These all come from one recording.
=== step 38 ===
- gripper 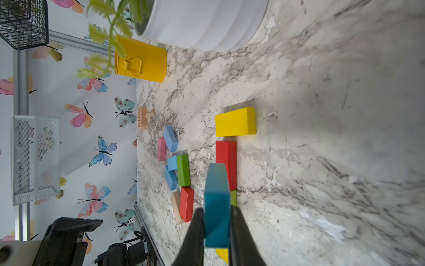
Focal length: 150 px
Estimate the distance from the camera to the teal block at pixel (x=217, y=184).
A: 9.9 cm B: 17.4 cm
A
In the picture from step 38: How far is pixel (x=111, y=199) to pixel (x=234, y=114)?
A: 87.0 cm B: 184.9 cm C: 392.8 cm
A
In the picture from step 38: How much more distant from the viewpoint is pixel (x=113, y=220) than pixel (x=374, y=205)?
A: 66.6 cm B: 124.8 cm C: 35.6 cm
A
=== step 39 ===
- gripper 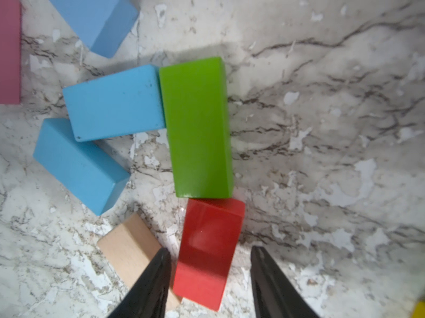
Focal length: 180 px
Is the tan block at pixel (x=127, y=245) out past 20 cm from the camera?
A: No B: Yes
A
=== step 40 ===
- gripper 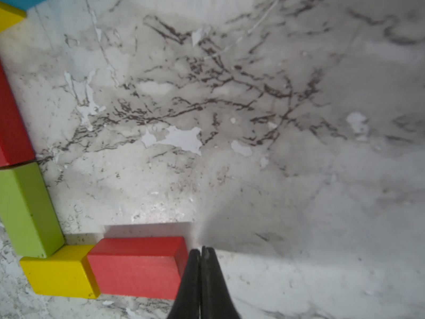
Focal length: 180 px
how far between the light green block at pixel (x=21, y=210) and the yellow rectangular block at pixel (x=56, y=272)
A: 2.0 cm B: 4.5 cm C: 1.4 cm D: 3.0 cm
B
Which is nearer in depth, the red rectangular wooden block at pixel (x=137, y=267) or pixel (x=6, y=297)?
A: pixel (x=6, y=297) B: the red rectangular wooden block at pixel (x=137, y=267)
B
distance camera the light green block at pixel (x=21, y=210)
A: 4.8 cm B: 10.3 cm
B
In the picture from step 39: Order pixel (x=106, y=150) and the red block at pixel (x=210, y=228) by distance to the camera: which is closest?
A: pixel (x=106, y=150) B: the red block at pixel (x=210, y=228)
B
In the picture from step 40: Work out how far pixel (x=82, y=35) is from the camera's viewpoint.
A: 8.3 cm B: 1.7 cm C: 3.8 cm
A
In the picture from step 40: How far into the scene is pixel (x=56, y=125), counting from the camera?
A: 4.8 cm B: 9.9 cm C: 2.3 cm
B
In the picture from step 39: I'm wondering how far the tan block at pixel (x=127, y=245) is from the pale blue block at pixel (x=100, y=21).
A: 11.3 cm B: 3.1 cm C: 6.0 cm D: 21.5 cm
A
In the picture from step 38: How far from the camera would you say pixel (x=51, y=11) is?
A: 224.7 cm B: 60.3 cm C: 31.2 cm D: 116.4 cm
B
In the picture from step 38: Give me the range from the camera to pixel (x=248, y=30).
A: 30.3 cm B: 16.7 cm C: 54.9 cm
B
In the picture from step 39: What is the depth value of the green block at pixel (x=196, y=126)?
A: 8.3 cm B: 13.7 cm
A
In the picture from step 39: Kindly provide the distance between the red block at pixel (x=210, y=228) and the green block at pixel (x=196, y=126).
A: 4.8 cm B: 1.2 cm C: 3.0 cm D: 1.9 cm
A
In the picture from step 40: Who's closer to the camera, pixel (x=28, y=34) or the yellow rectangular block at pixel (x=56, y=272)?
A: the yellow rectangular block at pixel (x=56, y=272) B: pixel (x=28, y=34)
B
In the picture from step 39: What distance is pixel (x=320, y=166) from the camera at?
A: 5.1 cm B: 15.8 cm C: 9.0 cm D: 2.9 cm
C
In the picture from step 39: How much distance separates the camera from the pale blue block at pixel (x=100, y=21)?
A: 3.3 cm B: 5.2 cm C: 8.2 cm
C
